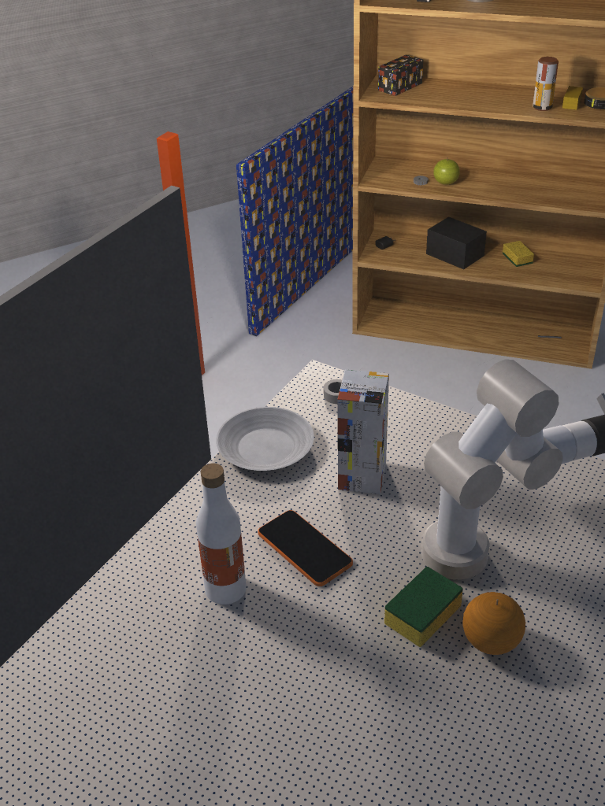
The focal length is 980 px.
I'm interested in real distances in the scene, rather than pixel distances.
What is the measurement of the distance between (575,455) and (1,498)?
0.939 m

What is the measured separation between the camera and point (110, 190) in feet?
12.376

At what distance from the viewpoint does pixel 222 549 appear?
4.348 feet

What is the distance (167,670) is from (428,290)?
2.257 m

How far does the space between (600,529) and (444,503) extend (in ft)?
0.949

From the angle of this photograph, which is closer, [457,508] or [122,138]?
[457,508]

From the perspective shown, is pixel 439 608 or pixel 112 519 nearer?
pixel 439 608

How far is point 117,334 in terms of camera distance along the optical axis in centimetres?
178.4

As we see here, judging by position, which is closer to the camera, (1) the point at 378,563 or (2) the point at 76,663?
(2) the point at 76,663

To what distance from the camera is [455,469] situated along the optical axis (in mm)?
1311

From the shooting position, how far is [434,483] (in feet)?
5.179

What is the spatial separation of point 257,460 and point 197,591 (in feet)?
0.936

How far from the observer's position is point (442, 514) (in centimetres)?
138.3

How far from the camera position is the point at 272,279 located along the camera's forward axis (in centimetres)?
325.0

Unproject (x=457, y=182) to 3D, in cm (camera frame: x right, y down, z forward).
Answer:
(46.5, -66.4, 294.4)

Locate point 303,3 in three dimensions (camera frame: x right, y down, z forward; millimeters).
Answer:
(4, -1523, 3731)

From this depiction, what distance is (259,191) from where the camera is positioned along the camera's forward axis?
3011 millimetres
